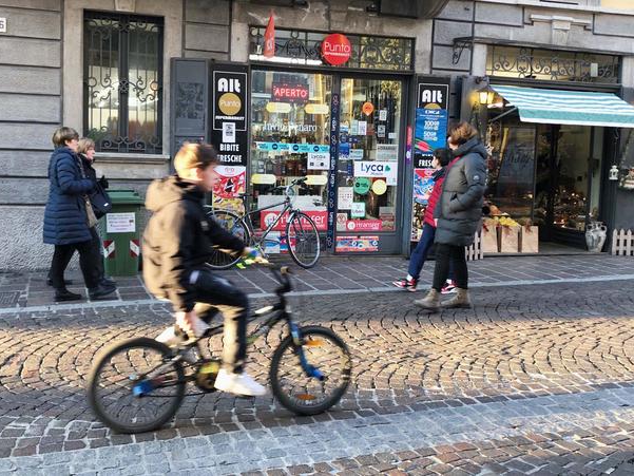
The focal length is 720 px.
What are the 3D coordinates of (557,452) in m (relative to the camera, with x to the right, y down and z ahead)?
(1.39, 1.23, 4.17)

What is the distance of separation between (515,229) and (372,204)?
2598mm

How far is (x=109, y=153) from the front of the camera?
9.63 m

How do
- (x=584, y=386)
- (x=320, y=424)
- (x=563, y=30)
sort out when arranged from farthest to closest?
1. (x=563, y=30)
2. (x=584, y=386)
3. (x=320, y=424)

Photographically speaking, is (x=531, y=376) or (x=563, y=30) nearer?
(x=531, y=376)

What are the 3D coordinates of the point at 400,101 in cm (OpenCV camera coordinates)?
(131, -215, 1134)

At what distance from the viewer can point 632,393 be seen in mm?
5248

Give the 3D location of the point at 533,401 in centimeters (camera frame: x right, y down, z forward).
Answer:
(150, 113, 501)

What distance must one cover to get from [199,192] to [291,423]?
1543mm

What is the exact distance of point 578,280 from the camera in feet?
32.8

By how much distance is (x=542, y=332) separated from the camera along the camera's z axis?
22.8 feet

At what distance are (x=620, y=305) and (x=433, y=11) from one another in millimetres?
5131

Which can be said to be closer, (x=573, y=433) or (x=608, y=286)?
(x=573, y=433)

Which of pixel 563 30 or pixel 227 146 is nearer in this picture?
pixel 227 146

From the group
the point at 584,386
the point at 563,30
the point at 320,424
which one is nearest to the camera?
the point at 320,424

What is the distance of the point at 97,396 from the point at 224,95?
6638 millimetres

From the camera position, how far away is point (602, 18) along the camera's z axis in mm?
12214

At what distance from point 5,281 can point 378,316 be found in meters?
4.64

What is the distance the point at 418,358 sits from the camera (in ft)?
19.5

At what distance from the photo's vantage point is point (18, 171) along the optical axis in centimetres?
923

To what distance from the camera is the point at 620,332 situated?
7040mm

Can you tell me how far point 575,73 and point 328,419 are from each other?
972 centimetres

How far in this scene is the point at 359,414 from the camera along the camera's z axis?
4.65 m
